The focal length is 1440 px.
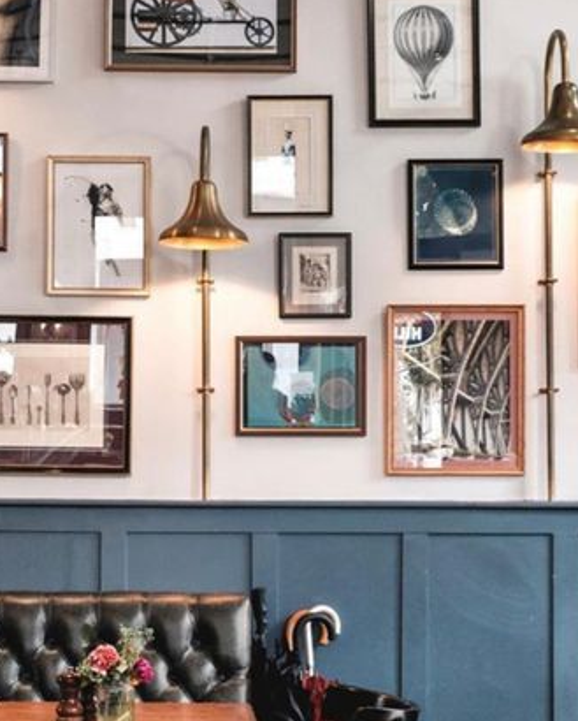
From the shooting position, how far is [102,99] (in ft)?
17.5

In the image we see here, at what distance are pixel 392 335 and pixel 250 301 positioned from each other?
53 cm

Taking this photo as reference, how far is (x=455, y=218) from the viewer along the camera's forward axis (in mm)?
5390

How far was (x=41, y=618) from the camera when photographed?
4856 millimetres

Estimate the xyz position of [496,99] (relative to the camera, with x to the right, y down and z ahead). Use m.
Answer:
(0.75, -0.94, 5.45)

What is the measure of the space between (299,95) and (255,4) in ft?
1.22

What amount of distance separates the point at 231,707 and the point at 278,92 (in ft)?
7.63

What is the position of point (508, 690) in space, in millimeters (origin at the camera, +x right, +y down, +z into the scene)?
(793, 1191, 5199)

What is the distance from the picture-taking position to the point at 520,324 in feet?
17.6

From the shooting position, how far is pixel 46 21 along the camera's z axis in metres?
5.32

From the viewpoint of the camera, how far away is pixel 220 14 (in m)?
5.38

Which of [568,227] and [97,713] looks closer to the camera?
[97,713]

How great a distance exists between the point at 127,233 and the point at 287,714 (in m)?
1.82

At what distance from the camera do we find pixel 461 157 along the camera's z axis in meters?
5.41

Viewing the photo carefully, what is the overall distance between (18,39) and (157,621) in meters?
2.18

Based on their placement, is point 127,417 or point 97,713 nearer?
point 97,713

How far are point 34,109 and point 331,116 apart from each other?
1087 millimetres

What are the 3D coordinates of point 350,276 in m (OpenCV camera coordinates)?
(0.22, -0.30, 5.33)

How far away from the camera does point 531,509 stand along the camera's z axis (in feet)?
17.3

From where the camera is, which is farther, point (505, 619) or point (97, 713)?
point (505, 619)

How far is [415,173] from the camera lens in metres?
5.38
